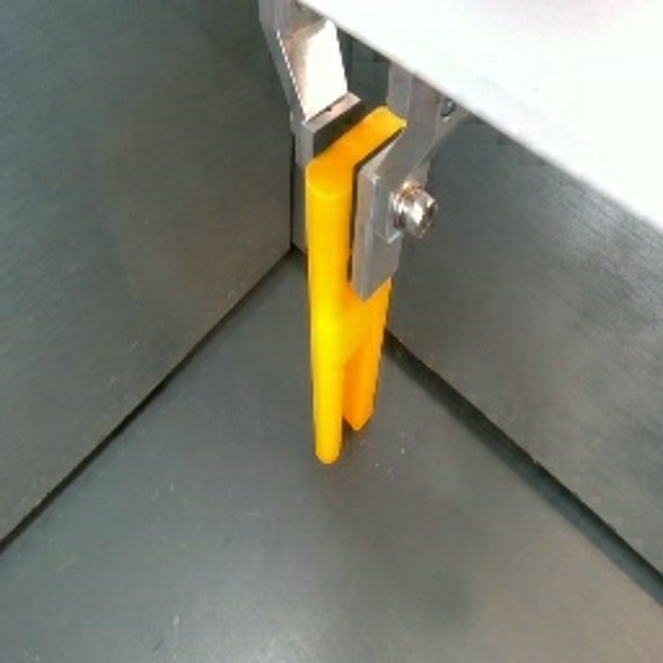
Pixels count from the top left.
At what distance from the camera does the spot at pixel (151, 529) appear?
Looks like 22.2 cm.

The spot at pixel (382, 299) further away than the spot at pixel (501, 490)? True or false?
False.

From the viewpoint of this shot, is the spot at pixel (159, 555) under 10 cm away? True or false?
False.

